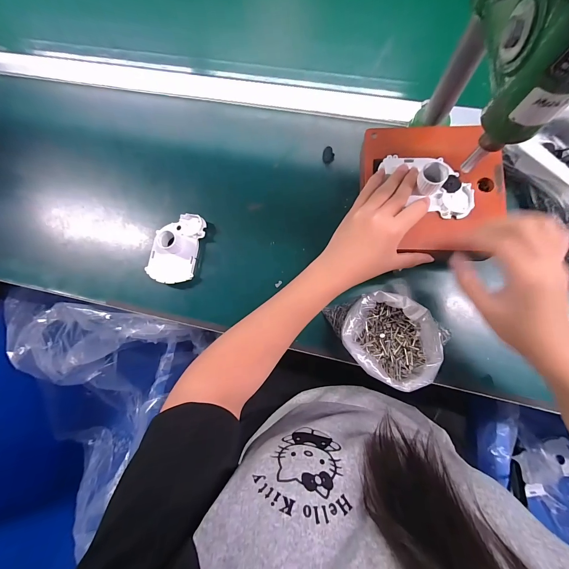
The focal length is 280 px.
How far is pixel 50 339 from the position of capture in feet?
1.419

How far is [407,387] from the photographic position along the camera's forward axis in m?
0.307

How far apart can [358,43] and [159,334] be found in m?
0.558

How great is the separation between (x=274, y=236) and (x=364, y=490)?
0.310 m

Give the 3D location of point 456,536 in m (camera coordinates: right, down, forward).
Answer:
(0.119, 0.173, 0.185)

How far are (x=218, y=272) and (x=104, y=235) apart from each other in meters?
0.191

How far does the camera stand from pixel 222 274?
1.312 feet

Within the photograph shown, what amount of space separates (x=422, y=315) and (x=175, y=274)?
0.325 meters

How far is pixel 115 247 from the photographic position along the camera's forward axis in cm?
42.1

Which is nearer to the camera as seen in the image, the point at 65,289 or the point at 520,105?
the point at 520,105

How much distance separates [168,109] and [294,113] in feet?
0.695

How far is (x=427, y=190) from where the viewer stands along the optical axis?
30.4 centimetres

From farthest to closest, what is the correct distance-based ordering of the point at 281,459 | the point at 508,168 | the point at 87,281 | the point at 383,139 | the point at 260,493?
the point at 87,281 > the point at 508,168 > the point at 383,139 > the point at 281,459 > the point at 260,493

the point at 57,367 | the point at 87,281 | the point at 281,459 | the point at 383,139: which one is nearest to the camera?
the point at 281,459

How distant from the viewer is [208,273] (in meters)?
0.400

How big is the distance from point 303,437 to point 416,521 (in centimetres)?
11.2

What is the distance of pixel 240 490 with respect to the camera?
0.736 feet

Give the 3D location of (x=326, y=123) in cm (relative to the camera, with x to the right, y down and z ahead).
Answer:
(6.3, -24.0, 41.2)

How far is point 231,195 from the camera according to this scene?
41.8 centimetres

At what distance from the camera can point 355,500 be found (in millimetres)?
229

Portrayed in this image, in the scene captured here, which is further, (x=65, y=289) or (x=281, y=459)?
(x=65, y=289)

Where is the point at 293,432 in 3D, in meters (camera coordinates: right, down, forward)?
(0.010, 0.157, 0.292)

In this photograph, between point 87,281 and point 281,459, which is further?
point 87,281
